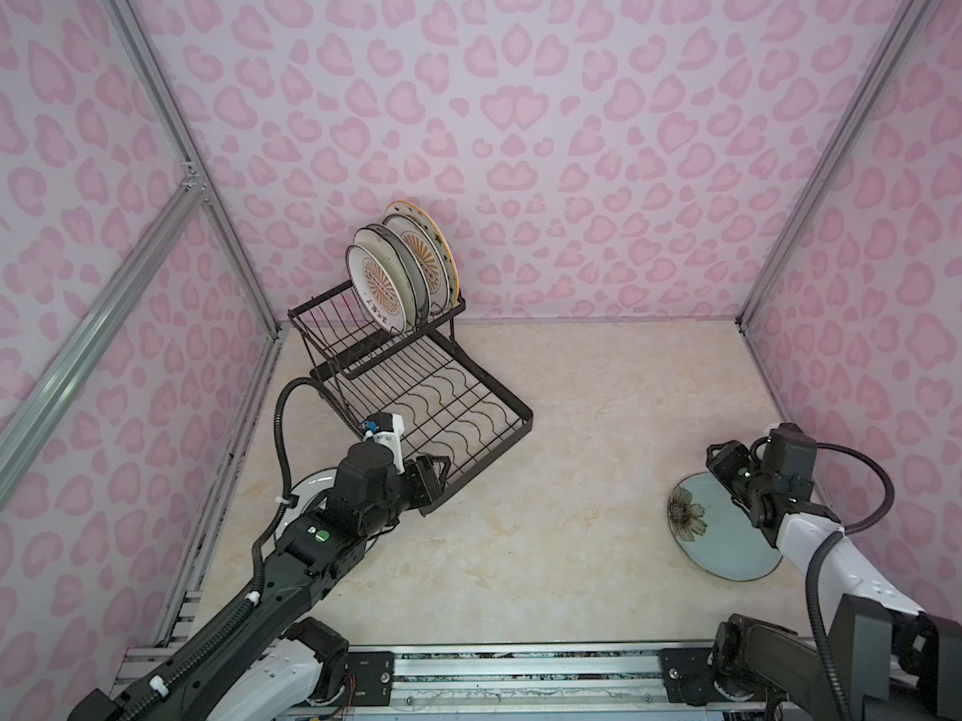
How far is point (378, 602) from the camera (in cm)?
82.8
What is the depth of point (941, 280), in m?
0.754
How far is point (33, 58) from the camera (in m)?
0.627
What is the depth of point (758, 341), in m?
1.236
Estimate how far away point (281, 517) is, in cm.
63.5
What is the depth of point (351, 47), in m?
0.817
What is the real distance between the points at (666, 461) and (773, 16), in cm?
77.7
